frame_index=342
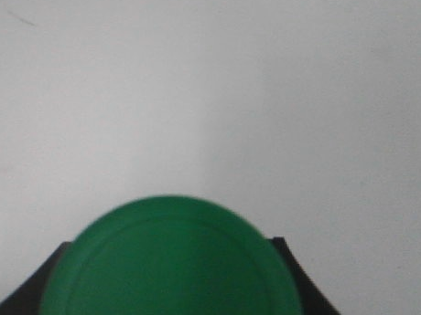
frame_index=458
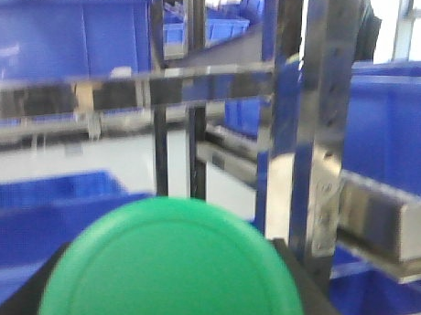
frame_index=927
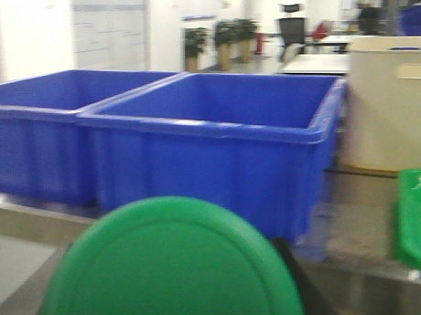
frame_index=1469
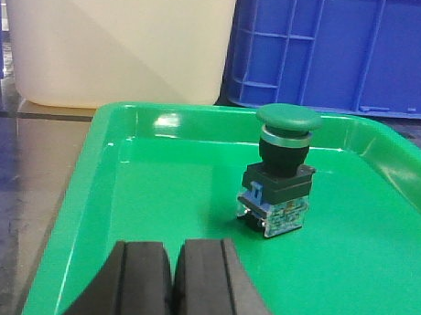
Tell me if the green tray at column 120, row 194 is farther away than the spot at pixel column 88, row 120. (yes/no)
no
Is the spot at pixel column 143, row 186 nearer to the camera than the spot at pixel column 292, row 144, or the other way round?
the spot at pixel column 292, row 144
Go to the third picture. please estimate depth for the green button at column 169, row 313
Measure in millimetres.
83mm
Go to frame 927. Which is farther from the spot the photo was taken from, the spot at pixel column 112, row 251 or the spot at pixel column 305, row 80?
the spot at pixel column 305, row 80
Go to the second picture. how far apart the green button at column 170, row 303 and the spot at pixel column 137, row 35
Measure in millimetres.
887mm
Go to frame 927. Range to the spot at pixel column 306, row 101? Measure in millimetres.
968mm
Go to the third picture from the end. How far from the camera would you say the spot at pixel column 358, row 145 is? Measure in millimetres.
786mm
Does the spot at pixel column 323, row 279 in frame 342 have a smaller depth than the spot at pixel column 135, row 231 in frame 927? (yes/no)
no
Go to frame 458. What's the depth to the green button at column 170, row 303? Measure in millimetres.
73mm
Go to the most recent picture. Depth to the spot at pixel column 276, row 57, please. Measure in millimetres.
497mm
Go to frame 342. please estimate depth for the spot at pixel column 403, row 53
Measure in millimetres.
187mm
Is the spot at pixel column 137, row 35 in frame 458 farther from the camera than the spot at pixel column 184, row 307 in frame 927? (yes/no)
yes
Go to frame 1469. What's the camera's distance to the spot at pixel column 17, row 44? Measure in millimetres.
436mm
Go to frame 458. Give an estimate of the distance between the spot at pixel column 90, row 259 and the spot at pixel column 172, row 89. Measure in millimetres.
469mm
